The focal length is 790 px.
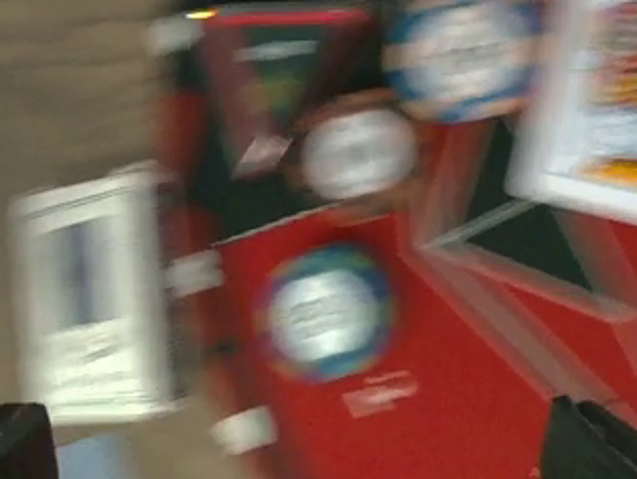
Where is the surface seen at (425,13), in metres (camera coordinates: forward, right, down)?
(0.233, 0.032, -0.068)

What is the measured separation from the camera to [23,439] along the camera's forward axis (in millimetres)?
87

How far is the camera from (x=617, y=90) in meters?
0.22

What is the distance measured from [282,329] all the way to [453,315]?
5.5cm

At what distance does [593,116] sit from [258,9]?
0.400 ft

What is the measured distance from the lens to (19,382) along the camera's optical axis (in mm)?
357

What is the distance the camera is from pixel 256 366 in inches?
11.16

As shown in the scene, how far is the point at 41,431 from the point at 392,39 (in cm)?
19.1

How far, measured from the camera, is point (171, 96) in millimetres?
306

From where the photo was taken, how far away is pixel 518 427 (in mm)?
235

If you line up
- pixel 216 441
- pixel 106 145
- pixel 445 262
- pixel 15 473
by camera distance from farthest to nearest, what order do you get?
pixel 106 145 → pixel 216 441 → pixel 445 262 → pixel 15 473

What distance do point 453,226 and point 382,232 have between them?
24 millimetres

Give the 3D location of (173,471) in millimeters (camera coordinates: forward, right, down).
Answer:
(307, -55, 88)

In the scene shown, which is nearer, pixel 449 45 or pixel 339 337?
pixel 449 45

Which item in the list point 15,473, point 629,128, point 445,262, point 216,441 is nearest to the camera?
point 15,473

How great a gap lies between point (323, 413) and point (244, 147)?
9.6 centimetres

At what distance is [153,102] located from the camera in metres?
0.31

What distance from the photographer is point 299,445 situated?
0.27 metres

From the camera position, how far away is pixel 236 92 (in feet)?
0.93

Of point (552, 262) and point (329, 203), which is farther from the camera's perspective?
point (329, 203)

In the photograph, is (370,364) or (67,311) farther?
(67,311)

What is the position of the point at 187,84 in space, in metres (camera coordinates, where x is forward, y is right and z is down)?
(0.301, -0.051, -0.060)
